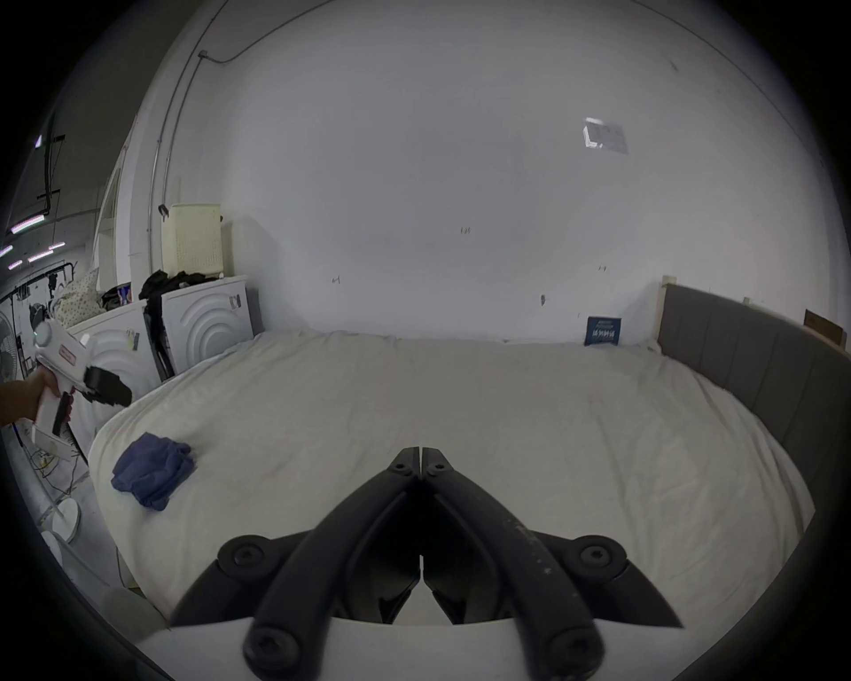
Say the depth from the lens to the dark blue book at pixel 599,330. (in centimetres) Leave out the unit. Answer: 96.8
